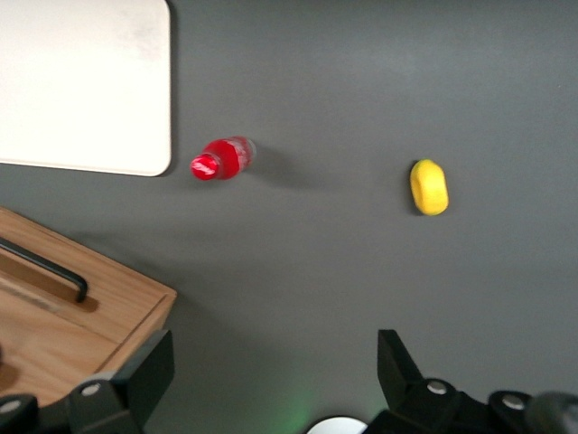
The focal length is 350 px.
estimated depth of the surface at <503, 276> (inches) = 23
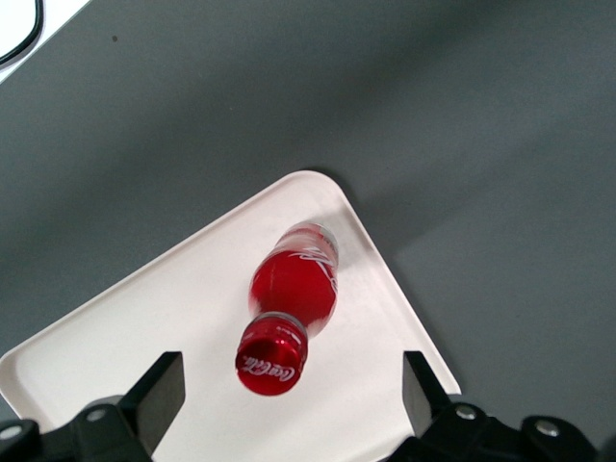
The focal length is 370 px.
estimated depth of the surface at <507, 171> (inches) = 12
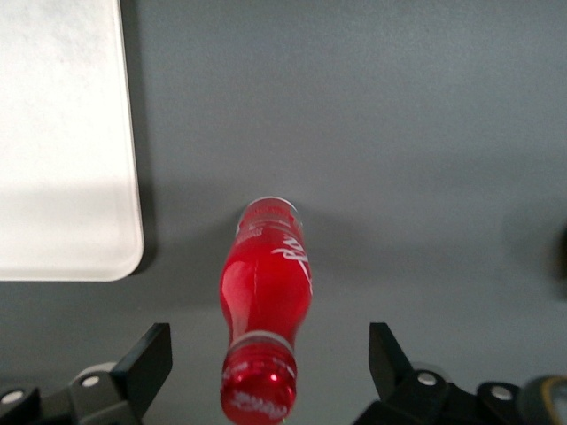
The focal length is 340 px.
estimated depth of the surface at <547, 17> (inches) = 10
